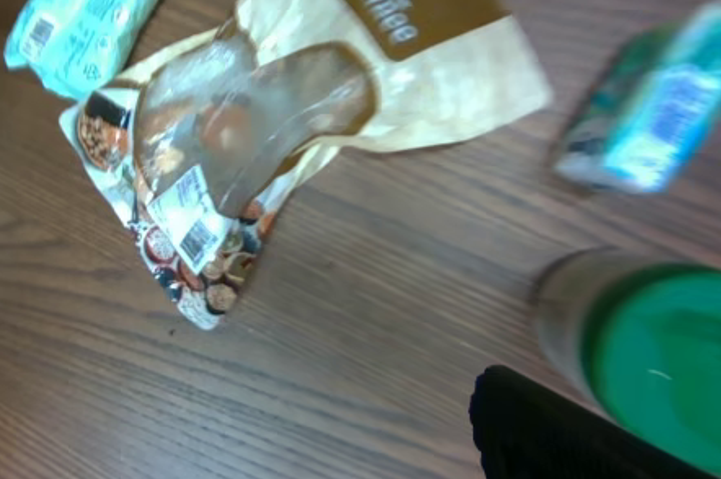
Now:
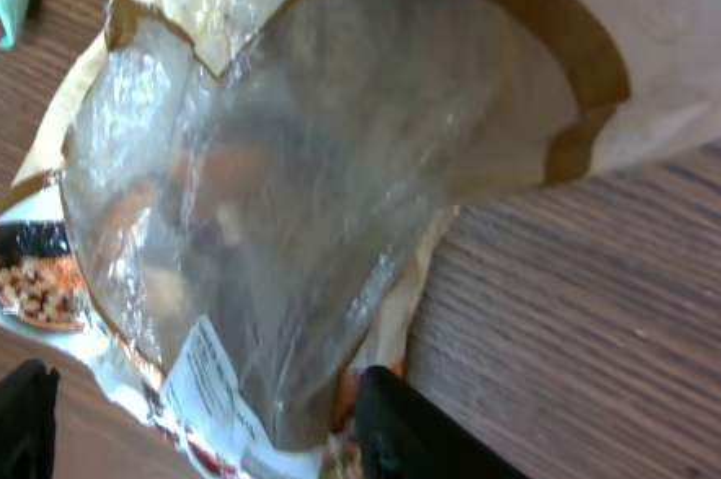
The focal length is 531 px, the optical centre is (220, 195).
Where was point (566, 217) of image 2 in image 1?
[347, 193]
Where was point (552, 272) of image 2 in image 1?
[344, 218]
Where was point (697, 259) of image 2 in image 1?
[392, 206]
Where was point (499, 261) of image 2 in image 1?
[324, 215]
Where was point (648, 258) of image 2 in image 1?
[377, 207]
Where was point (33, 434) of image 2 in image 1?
on the gripper
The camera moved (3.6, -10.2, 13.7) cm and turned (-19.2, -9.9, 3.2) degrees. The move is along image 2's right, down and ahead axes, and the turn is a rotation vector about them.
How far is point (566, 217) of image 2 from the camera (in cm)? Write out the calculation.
In image 1: (347, 193)
Lens distortion: small
Corrected for the turn = (347, 193) rotated by (19.2, 9.9, -3.2) degrees = (456, -10)
Shift in y = -10 - 217 = -227 px
Pixels from centre = -10 - 195 = -205 px
Depth = (focal length × move down - pixels from centre × move ahead) / shift = (531 × (-10.2) - (-205) × 13.7) / (-227) = (-5416.2 - (-2808.5)) / (-227) = -2607.7 / (-227) = 11.5 cm
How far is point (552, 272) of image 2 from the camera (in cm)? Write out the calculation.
In image 1: (344, 218)
Lens distortion: small
Corrected for the turn = (344, 218) rotated by (19.2, 9.9, -3.2) degrees = (451, 20)
Shift in y = 20 - 272 = -252 px
Pixels from centre = 20 - 195 = -175 px
Depth = (focal length × move down - pixels from centre × move ahead) / shift = (531 × (-10.2) - (-175) × 13.7) / (-252) = (-5416.2 - (-2397.5)) / (-252) = -3018.7 / (-252) = 12.0 cm
